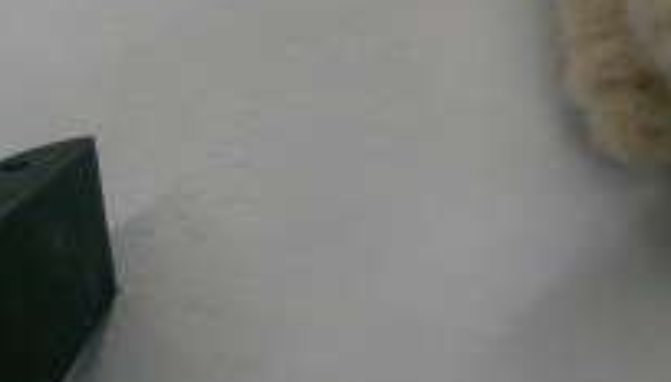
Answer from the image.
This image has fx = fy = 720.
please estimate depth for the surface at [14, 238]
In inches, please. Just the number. 2.9
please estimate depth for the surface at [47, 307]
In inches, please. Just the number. 3.1
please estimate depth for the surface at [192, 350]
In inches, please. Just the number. 3.9
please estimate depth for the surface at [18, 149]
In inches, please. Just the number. 4.4
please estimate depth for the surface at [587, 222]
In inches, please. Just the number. 4.1
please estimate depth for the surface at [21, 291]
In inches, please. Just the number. 2.9
